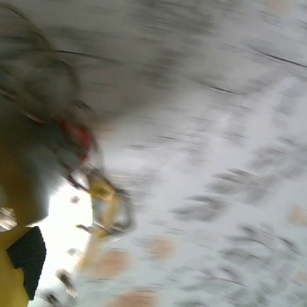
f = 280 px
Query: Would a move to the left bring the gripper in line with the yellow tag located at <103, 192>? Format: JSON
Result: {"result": true}
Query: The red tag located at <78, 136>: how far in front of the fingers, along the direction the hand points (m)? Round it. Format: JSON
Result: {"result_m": 0.03}
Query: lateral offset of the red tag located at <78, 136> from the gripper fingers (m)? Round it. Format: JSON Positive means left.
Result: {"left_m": 0.04}
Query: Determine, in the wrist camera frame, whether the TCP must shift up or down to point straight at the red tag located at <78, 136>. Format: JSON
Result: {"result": "up"}
